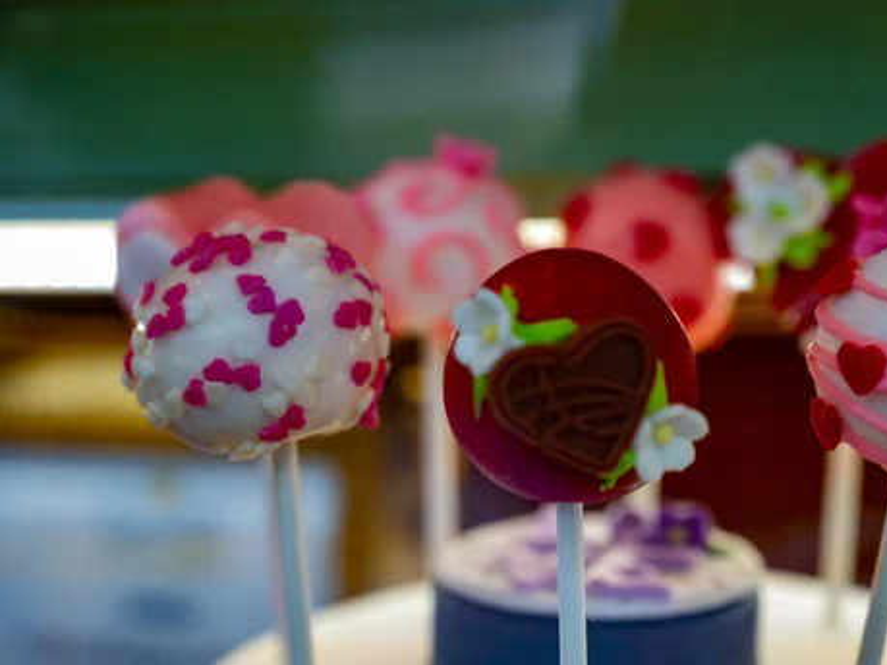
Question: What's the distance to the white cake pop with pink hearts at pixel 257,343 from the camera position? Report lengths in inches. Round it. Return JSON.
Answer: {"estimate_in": 11}

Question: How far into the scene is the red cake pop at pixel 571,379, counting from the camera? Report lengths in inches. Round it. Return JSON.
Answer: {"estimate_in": 10}

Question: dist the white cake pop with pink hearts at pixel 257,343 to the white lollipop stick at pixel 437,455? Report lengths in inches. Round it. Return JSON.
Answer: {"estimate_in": 5}

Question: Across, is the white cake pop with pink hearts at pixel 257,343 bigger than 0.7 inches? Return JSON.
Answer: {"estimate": true}

